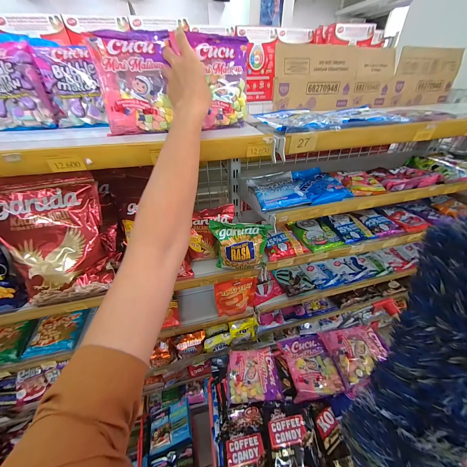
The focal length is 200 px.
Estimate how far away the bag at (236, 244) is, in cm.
54.8
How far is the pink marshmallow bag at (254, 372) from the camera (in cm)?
63.3
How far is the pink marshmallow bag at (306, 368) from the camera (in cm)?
64.4
